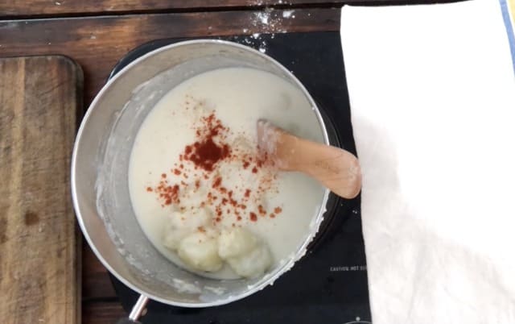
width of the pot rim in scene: 20.2 centimetres
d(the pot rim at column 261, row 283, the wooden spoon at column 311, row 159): 10.3 centimetres
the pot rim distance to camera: 61.5 centimetres
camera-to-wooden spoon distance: 62.7 centimetres
